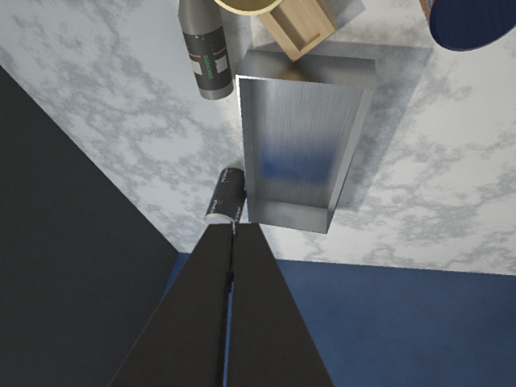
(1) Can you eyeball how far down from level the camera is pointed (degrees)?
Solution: 36
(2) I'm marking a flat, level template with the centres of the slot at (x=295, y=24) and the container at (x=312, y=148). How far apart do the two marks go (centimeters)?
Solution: 22.0
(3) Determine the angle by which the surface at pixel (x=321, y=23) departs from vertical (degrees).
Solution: 90
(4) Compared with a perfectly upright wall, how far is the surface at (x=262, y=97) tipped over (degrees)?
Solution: 90
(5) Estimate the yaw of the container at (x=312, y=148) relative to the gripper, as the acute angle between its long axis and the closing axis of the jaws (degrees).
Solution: 90
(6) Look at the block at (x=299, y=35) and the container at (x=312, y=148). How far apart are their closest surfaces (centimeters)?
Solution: 0.5
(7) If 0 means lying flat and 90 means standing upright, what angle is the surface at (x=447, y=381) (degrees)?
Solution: 90
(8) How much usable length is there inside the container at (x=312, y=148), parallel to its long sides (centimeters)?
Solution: 33.5
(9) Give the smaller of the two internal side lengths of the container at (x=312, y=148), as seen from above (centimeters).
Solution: 16.2
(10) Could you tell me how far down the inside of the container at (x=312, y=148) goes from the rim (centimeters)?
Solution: 6.3
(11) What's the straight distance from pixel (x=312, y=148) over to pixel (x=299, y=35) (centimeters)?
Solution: 20.3
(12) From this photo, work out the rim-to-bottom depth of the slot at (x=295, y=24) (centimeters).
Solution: 1.0
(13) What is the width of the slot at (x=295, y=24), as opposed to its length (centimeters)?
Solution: 3.0
